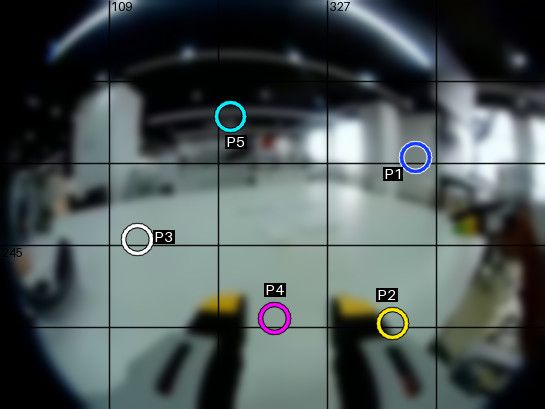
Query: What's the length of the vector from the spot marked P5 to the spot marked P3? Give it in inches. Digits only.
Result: 220.5
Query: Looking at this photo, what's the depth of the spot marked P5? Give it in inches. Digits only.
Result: 193.8
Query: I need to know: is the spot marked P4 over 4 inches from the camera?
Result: yes
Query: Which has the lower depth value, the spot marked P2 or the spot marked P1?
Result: spot marked P2
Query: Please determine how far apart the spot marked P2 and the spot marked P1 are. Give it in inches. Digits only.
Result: 235.4
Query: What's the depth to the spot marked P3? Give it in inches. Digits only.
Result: 14.4
